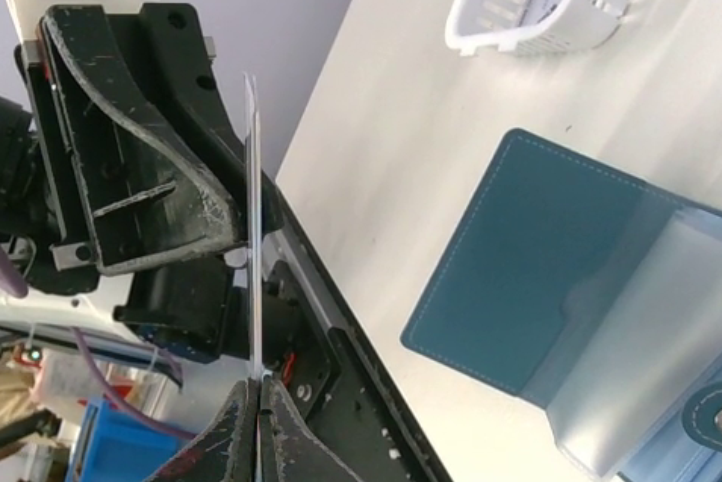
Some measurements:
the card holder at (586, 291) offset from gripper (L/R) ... Right by 13.2 cm.
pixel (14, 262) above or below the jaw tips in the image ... Above.
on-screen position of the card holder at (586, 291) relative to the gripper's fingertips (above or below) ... Above.
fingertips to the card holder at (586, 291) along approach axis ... 8.1 cm.
